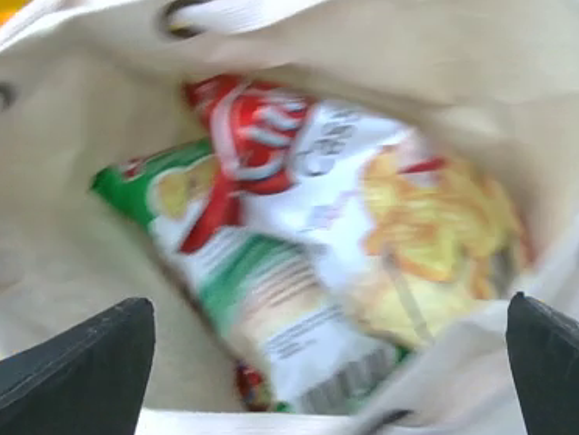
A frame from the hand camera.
the point at column 190, row 156 camera range = 16.8 inches.
camera depth of the point at column 553, row 66 = 13.1 inches.
depth reading for the point at column 495, row 420 = 8.9 inches.
lens-to-point at column 355, row 406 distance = 13.3 inches.
the point at column 58, row 35 z-depth = 12.0 inches.
camera-to-point at column 49, row 152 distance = 15.0 inches.
